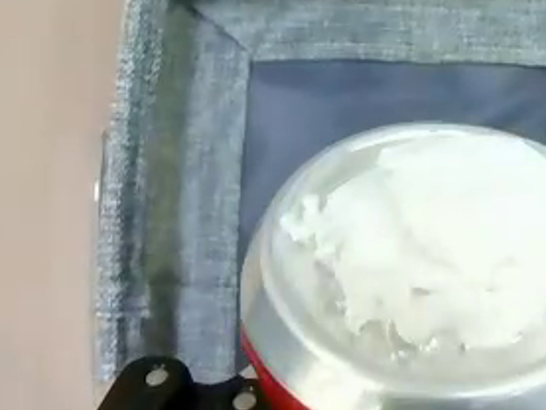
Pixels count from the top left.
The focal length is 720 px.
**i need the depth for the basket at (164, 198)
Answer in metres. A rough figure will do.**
0.29

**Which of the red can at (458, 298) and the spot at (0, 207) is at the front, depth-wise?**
red can at (458, 298)

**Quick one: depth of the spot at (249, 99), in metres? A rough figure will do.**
0.31

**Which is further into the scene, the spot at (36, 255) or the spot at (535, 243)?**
spot at (36, 255)

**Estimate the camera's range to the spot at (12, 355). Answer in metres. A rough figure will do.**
0.32

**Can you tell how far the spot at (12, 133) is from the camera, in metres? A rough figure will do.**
0.33

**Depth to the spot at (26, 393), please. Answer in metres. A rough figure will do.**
0.31

